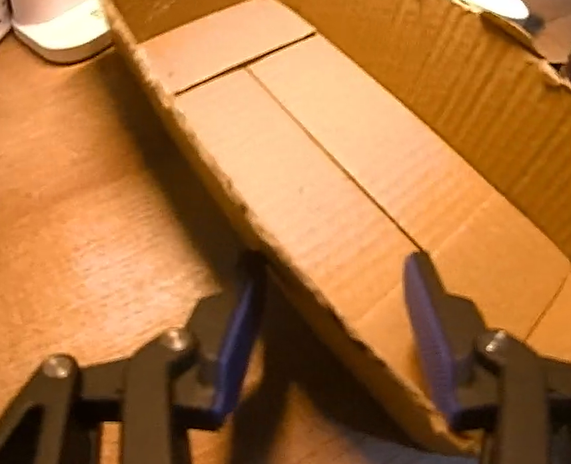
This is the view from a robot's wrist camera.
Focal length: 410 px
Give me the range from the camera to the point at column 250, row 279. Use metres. 0.109 m.
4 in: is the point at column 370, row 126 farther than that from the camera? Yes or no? Yes.
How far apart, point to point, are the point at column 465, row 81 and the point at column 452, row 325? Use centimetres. 12.6 cm.
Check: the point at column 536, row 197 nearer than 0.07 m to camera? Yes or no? No.
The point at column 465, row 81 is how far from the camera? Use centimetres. 16.6 cm.
